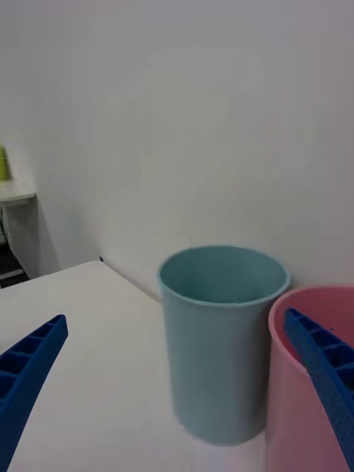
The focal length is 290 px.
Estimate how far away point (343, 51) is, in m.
0.283
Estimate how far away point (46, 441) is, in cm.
39.2
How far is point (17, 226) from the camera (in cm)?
220.6
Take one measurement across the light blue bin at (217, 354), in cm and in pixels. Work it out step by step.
True size ≈ 26.6 cm
Opposite edges: (195, 436), (229, 246)
Size in pixels = √((229 - 195)² + (436 - 246)²) = 193 px
